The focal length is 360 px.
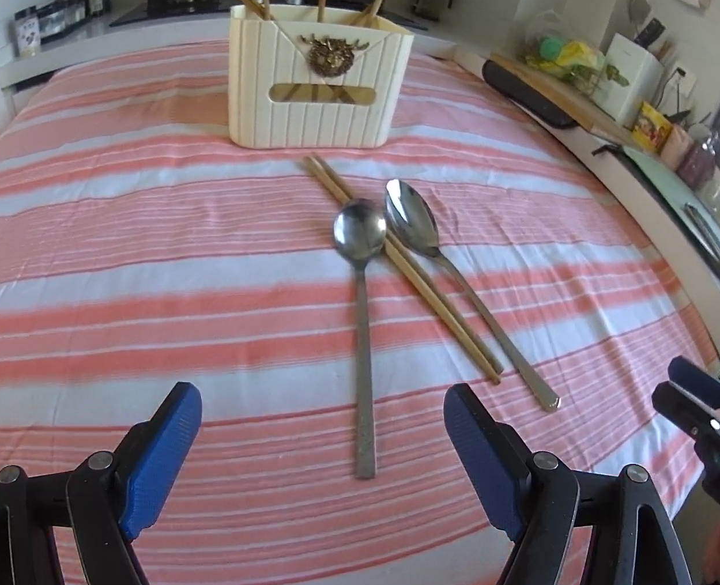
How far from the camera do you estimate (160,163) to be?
0.260m

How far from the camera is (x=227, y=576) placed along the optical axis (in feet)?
0.357

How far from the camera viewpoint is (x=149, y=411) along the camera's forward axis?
146 mm

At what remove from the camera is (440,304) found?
226 mm

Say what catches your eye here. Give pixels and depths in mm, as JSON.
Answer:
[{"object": "table", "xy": [93, 257], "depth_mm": 190}, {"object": "cream utensil holder", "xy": [318, 84], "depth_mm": 267}, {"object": "round spoon", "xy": [362, 326], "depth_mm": 207}, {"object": "oval spoon", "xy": [462, 280], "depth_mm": 247}]

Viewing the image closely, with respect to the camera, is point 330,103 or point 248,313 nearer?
point 248,313

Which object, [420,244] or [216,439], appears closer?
[216,439]

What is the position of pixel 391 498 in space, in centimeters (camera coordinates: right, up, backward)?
(1.7, -9.8, -14.9)

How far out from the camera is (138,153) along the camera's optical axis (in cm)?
26.3

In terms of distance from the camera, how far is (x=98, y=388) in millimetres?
144

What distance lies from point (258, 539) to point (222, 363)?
92mm

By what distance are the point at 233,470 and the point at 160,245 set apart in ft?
0.500

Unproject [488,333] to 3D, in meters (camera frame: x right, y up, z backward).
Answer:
(0.086, -0.027, -0.226)

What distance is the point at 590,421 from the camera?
19.9 centimetres

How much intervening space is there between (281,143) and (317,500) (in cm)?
28.7

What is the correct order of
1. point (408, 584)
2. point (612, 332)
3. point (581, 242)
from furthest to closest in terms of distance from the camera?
1. point (581, 242)
2. point (612, 332)
3. point (408, 584)

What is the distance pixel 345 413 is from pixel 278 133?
0.246 m

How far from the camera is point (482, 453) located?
8.4 centimetres
